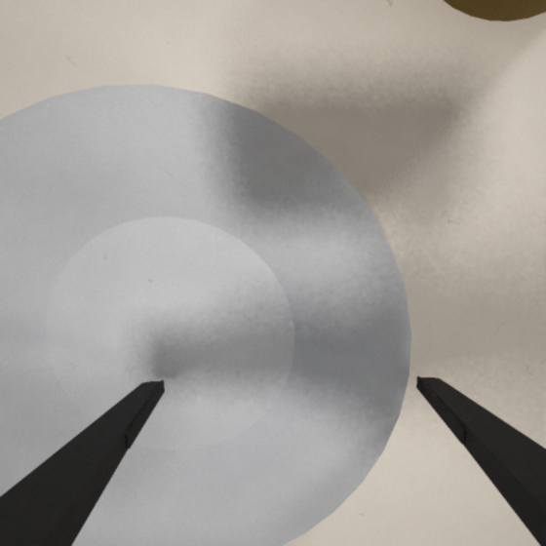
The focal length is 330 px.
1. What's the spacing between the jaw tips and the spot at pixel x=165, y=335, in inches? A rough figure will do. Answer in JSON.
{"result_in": 2}
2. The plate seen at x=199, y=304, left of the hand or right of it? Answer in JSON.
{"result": "left"}
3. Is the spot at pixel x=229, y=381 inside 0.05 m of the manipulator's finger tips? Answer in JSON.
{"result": true}
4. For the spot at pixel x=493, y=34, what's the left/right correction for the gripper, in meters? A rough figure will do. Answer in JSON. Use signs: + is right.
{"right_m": 0.06}
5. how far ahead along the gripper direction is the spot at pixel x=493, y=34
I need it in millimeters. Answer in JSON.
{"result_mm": 14}
